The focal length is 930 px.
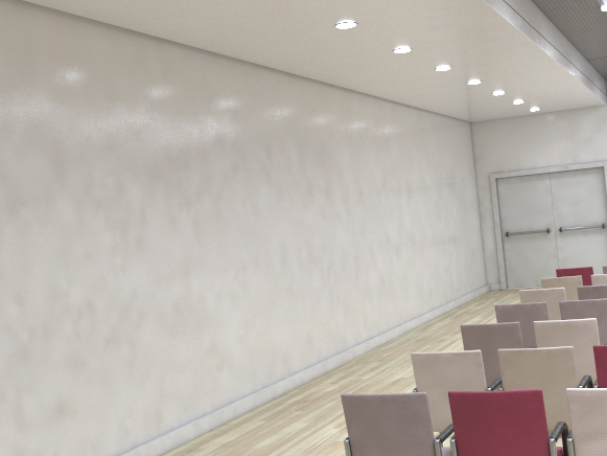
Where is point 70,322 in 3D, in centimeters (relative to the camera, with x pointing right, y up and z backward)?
(-169, -68, -680)

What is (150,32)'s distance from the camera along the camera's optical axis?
7927 millimetres

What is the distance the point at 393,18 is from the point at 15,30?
10.9 feet

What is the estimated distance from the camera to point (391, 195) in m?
13.9

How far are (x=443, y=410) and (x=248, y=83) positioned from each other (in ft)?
16.6

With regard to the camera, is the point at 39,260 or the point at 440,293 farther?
the point at 440,293

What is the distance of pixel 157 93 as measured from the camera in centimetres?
814

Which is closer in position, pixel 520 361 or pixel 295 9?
pixel 520 361

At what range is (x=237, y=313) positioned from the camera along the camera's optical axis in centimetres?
913

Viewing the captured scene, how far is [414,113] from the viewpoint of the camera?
1538 centimetres

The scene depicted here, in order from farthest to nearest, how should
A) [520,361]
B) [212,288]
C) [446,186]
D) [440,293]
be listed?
[446,186]
[440,293]
[212,288]
[520,361]

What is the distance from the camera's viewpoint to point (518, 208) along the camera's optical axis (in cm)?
1884

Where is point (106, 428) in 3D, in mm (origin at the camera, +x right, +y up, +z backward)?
(-1486, -1508, -7077)

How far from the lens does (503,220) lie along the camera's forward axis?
1898 centimetres

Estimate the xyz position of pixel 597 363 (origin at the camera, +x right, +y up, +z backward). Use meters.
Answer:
(1.70, -0.78, -5.33)

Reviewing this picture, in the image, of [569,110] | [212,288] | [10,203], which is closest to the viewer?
[10,203]

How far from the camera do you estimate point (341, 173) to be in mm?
12039

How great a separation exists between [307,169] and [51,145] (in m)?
4.66

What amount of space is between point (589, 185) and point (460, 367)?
1358 cm

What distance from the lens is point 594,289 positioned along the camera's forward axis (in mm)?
8820

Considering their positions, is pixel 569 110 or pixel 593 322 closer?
pixel 593 322

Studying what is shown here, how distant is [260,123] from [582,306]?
4022mm

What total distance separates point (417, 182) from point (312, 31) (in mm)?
7010
